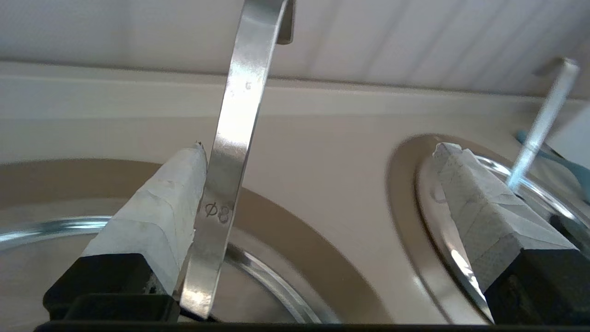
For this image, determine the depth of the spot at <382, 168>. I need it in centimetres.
27.4 centimetres
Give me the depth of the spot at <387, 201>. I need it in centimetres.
24.5 centimetres
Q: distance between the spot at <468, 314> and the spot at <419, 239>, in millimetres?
57 millimetres
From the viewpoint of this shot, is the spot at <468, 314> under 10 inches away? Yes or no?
yes
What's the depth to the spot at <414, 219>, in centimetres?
24.1 centimetres
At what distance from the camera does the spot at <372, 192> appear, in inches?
9.7 inches
